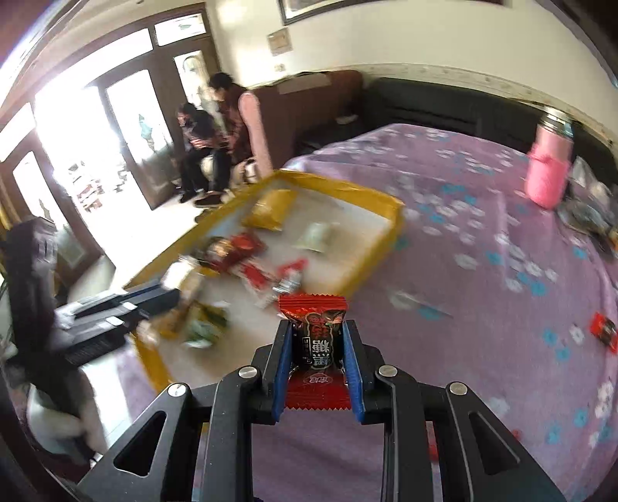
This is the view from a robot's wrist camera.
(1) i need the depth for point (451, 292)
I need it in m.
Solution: 0.215 m
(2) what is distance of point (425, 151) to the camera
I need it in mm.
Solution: 454 mm
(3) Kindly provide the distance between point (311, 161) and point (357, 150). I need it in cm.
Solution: 11.9 cm
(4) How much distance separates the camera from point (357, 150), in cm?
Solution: 46.6 cm
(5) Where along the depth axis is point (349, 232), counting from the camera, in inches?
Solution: 11.6 in
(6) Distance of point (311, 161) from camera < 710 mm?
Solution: yes
